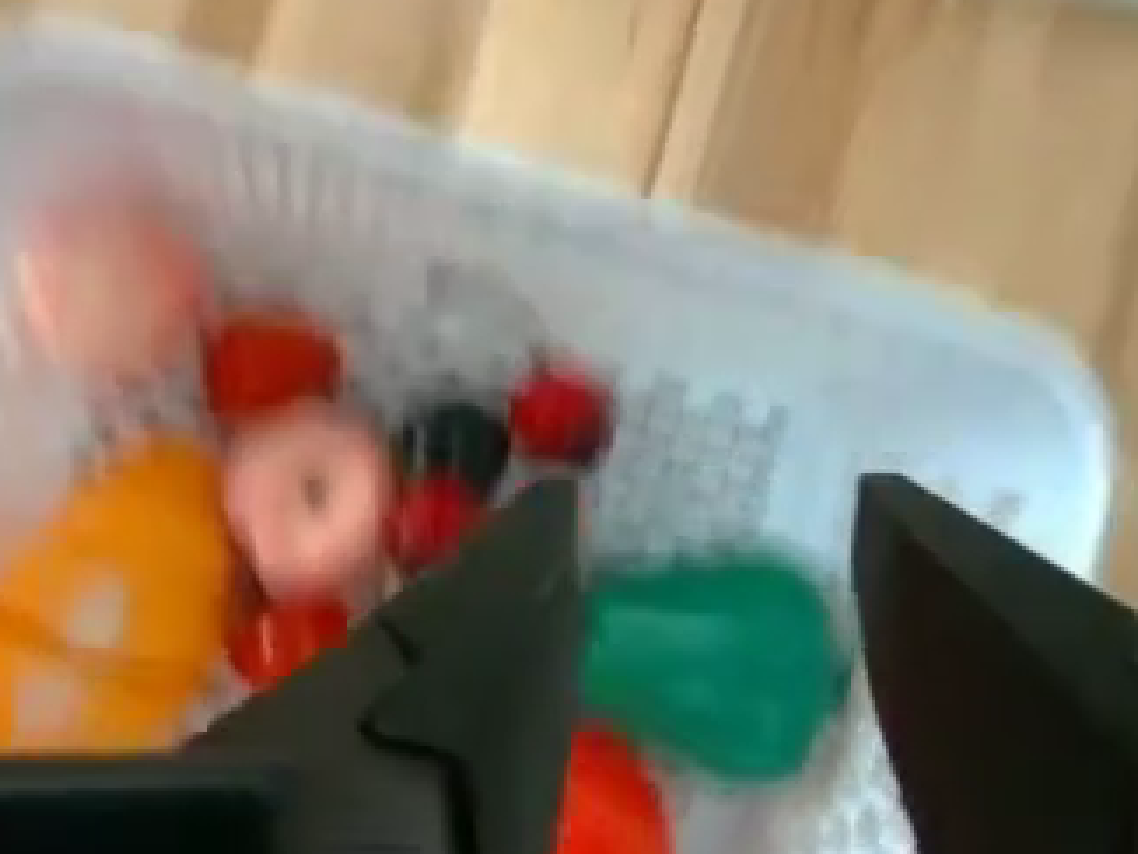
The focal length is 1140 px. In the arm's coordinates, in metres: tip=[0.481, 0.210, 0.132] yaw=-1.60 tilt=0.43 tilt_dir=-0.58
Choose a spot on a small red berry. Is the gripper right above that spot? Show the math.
Small red berry: pixel (561, 400)
Going straight down, the gripper lands at: (544, 436)
Offset right in the image ~ 0.004 m
Offset up in the image ~ 0.007 m
Image right, in the arm's axes = (cos(yaw), sin(yaw)) = (cos(-1.60), sin(-1.60)) = (-0.029, -1.000)
Image up, in the arm's axes = (-sin(yaw), cos(yaw)) = (1.000, -0.029)
Move = offset right * image right + offset up * image up = 0.004 * (-0.029, -1.000) + 0.007 * (1.000, -0.029) = (0.007, -0.004) m
New position = tip + move = (0.481, 0.210) + (0.007, -0.004) = (0.488, 0.206) m
Distance to move = sqrt(0.007**2 + (-0.004)**2) = 0.008 m
Lined up (within 0.02 m)? 0.008 < 0.02, so yes
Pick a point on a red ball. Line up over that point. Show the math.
Red ball: pixel (442, 502)
Going straight down, the gripper lands at: (544, 436)
Offset right in the image ~ -0.021 m
Offset up in the image ~ -0.013 m
Image right, in the arm's axes = (cos(yaw), sin(yaw)) = (cos(-1.60), sin(-1.60)) = (-0.029, -1.000)
Image up, in the arm's axes = (-sin(yaw), cos(yaw)) = (1.000, -0.029)
Move = offset right * image right + offset up * image up = -0.021 * (-0.029, -1.000) + (-0.013) * (1.000, -0.029) = (-0.012, 0.021) m
New position = tip + move = (0.481, 0.210) + (-0.012, 0.021) = (0.469, 0.231) m
Distance to move = sqrt((-0.012)**2 + 0.021**2) = 0.024 m
Already lined up (within 0.02 m)? 0.024 >= 0.02, so no
